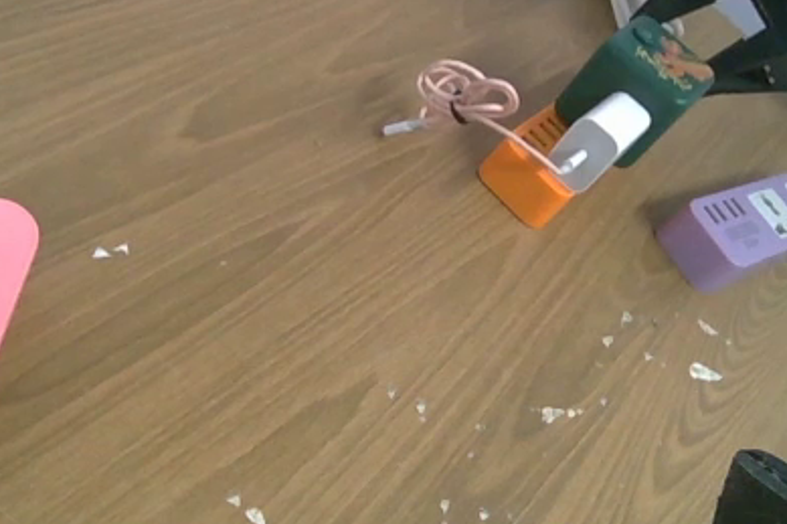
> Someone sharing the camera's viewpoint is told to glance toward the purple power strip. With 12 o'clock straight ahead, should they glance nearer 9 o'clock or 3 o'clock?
3 o'clock
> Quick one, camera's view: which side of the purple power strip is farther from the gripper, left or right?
right
